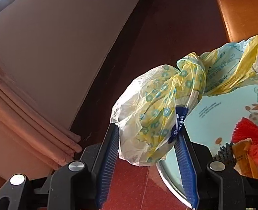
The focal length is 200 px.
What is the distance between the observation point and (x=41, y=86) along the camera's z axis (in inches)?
40.32

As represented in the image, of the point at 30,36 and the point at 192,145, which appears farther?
the point at 30,36

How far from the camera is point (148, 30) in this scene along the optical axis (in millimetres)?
1807

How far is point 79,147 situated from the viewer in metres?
0.98

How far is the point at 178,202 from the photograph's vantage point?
71.4 cm

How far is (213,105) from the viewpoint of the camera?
0.30 metres

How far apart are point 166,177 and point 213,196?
0.12m

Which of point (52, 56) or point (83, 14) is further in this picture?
point (83, 14)

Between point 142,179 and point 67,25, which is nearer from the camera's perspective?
point 142,179

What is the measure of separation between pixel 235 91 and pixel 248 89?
2.4cm

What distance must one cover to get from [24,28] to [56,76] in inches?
13.34

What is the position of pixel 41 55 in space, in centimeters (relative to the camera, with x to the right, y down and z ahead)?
(-50.1, -26.4, 103.1)

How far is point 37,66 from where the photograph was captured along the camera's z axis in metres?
1.00

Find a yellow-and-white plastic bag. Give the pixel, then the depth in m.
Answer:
[197, 87], 0.109 m

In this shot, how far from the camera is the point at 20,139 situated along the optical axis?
801 mm

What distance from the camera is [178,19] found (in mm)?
1675

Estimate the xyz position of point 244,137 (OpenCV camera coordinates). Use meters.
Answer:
(0.200, 0.063, 0.305)

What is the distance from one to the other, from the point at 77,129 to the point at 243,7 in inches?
43.09
